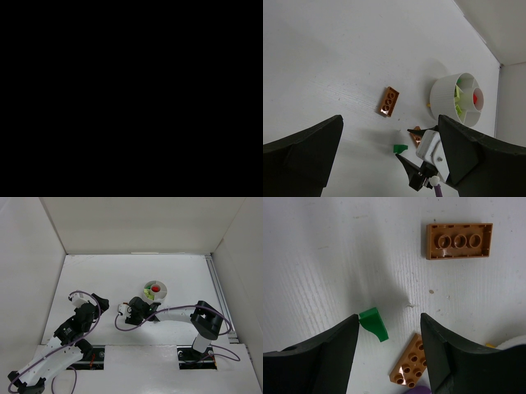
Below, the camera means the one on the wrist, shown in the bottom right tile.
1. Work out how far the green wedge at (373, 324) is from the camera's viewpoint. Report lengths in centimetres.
15.6 cm, roughly.
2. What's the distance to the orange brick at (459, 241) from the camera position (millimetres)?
I'd estimate 156 mm.
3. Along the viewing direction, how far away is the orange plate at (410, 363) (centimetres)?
Approximately 18.3 cm.
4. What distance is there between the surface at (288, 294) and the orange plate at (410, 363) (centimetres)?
I'd say 14.3 cm.
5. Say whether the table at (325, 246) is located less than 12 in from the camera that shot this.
yep
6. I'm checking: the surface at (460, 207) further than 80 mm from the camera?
yep
